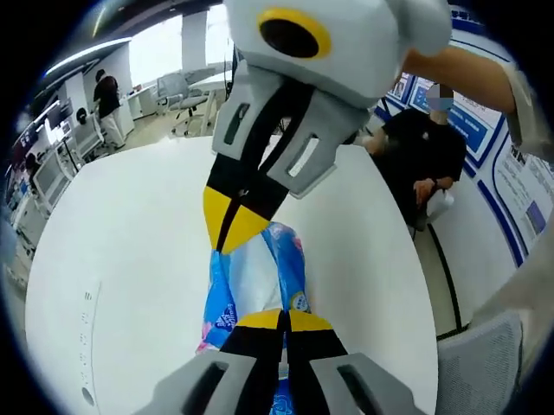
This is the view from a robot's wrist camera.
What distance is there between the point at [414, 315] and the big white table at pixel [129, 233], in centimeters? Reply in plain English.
The actual distance between the point at [414, 315] and the big white table at pixel [129, 233] is close to 49.7 centimetres.
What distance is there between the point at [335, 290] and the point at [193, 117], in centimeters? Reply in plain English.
The actual distance between the point at [335, 290] and the point at [193, 117] is close to 293.4 centimetres.
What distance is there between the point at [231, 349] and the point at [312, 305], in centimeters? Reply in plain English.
The actual distance between the point at [231, 349] and the point at [312, 305] is close to 17.0 centimetres.
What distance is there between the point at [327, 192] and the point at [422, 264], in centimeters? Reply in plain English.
The actual distance between the point at [327, 192] and the point at [422, 264] is close to 136.1 centimetres.
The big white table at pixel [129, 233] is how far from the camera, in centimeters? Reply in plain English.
The distance from the camera to the big white table at pixel [129, 233] is 24.2 centimetres.
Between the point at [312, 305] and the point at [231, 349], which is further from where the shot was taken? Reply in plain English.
Comparing the point at [312, 305] and the point at [231, 349], the more distant object is the point at [312, 305].
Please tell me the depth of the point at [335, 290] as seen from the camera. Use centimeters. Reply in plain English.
The camera sees the point at [335, 290] at a depth of 22.7 centimetres.
